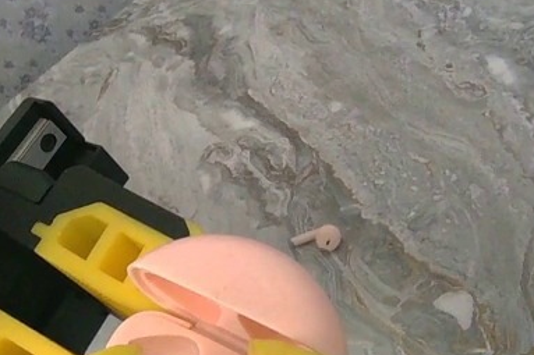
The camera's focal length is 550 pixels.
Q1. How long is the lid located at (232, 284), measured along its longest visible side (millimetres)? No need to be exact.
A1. 40mm

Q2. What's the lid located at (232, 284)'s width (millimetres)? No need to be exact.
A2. 19mm

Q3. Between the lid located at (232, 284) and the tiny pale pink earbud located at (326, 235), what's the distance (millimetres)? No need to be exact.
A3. 257mm

